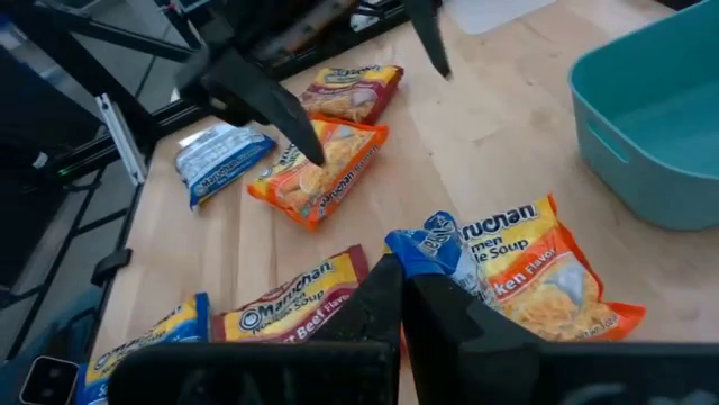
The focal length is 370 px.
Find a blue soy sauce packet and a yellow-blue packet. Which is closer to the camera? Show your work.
Blue soy sauce packet: at (226, 150), depth: about 47.7 cm
Yellow-blue packet: at (183, 326), depth: about 32.2 cm
Comparison: 32.2 < 47.7
Answer: yellow-blue packet
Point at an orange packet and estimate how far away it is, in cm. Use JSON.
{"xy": [303, 187], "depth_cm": 37.3}
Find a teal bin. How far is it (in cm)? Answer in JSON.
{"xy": [643, 80], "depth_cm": 30.0}
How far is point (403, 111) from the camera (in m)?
0.444
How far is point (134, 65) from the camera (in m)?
3.474
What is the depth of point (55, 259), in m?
2.091
